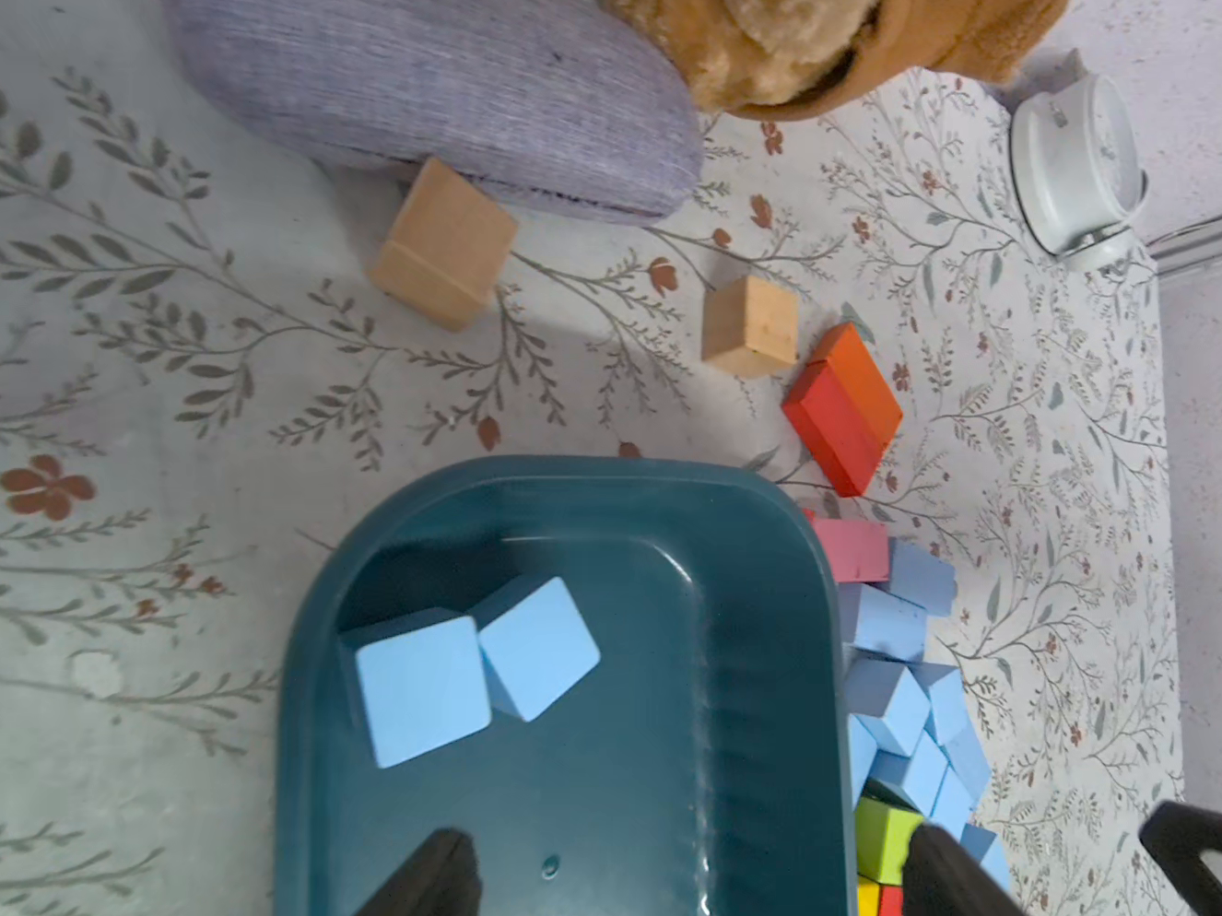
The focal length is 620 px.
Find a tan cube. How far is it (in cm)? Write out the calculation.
Pixel: (448, 243)
Opposite edges: (415, 308), (480, 191)
Apparent size = sqrt((480 - 415)^2 + (308 - 191)^2) = 134 px
Physical size: about 3.8 cm
Depth = focal length * physical size / apparent size = 620 * 3.8 / 134 = 17.6 cm
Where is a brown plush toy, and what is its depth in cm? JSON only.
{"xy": [780, 36], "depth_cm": 20.0}
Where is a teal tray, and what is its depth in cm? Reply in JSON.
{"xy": [657, 811], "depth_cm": 23.0}
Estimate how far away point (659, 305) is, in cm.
25.2
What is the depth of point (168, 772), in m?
0.156
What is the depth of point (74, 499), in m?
0.148
